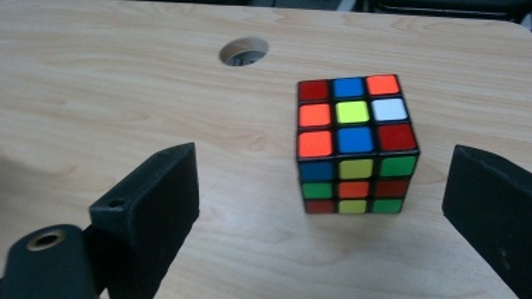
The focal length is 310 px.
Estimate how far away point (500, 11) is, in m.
0.664
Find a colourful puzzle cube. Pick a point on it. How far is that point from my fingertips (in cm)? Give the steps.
Where the fingertips would meet: pixel (314, 164), depth ≈ 11.2 cm
Colourful puzzle cube: pixel (357, 150), depth ≈ 13.8 cm
Ahead = object depth − fingertip depth = 13.8 − 11.2 = 2.6 cm
Right of the fingertips ≈ 2.2 cm
Down from the fingertips ≈ -0.5 cm
Straight-line distance = √(ahead² + right² + down²) = √(2.6² + 2.2² + (-0.5)²) = 3.4 cm
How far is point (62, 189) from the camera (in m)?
0.220
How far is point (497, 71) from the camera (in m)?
0.238
